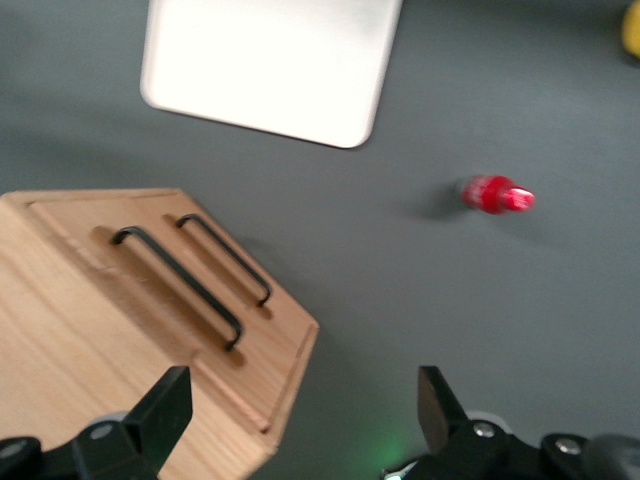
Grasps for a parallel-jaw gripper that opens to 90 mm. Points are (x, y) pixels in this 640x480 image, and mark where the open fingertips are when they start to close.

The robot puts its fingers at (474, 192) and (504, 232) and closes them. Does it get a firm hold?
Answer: No

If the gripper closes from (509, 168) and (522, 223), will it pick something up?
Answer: Yes

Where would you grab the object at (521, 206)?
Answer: [[485, 215], [527, 173]]

